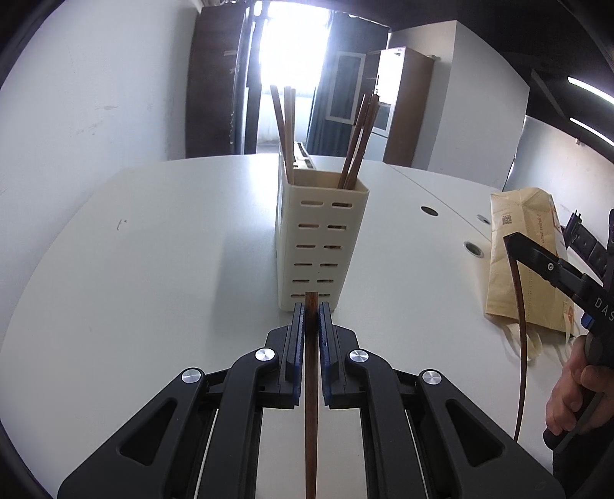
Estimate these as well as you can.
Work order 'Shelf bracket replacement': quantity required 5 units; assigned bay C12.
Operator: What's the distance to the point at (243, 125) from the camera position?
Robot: Approx. 269.6 centimetres.
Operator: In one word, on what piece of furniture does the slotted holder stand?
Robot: Table
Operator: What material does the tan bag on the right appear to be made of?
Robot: Brown paper.
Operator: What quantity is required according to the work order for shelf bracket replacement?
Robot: The quantity required is 5 units.
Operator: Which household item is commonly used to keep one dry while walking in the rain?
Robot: An umbrella.
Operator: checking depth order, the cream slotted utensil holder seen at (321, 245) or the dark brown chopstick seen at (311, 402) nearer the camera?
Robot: The dark brown chopstick.
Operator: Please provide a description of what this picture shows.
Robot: A black gripper holds a thin brown stick in front of a cream slotted holder containing similar sticks, while a hand at the right holds another black gripping device.
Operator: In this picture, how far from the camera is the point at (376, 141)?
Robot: Approx. 224.0 centimetres.
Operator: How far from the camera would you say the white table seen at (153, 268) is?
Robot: Approx. 30.8 centimetres.
